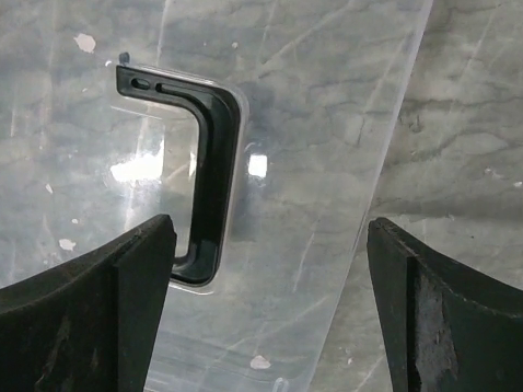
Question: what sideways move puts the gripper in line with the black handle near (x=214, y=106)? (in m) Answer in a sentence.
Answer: The horizontal offset in the image from the tool tip to the black handle near (x=214, y=106) is 0.022 m to the left.

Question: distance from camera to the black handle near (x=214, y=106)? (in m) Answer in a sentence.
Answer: The distance from the camera to the black handle near (x=214, y=106) is 0.148 m.

